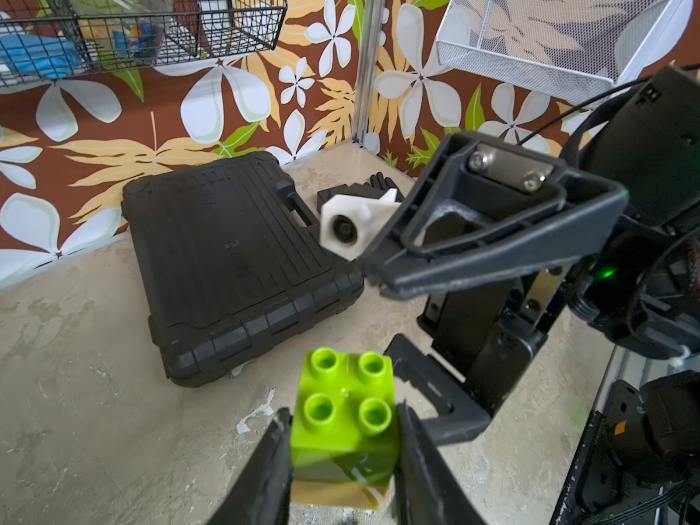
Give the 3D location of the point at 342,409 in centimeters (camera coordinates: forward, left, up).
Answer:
(9.0, 0.2, -4.2)

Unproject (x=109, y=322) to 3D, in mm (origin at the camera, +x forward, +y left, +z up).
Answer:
(421, 347, -81)

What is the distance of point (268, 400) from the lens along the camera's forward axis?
0.38 metres

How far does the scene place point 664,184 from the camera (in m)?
0.14

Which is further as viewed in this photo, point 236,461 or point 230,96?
point 230,96

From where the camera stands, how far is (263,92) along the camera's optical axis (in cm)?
60.1

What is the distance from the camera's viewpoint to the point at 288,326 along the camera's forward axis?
39.2 centimetres

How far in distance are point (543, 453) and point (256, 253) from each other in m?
0.46

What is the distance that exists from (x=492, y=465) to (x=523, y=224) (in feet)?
1.29

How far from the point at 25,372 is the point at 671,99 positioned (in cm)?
62.9

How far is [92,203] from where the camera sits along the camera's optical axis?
49.2 cm

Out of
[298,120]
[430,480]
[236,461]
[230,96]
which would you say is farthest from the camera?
[298,120]

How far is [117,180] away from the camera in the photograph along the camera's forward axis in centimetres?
49.8

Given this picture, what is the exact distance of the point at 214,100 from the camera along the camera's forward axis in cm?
54.1

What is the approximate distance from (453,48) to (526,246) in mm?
526

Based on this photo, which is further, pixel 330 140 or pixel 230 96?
pixel 330 140

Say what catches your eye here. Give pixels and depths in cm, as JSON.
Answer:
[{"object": "lime green brick", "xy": [344, 405], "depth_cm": 9.1}]

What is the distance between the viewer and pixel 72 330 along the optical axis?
1.337ft
